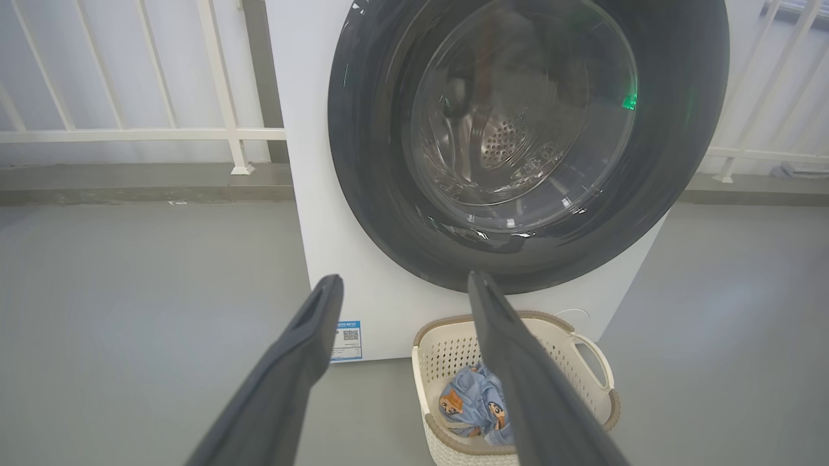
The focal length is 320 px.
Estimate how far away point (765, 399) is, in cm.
59.3
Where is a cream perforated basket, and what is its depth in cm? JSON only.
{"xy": [444, 351], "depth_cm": 58.4}
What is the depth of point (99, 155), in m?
1.178
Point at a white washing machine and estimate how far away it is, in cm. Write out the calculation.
Pixel: (502, 120)
Edge pixels: (293, 179), (688, 179)
Size in pixels = 688 - 293 = 395 px
Physical size: about 51.8 cm
Distance = focal length * physical size / size in pixels = 320 * 51.8 / 395 = 42.0 cm
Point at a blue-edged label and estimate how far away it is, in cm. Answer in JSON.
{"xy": [346, 351], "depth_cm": 58.4}
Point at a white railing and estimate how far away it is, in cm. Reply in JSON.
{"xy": [231, 133], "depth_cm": 108.1}
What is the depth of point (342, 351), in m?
0.580
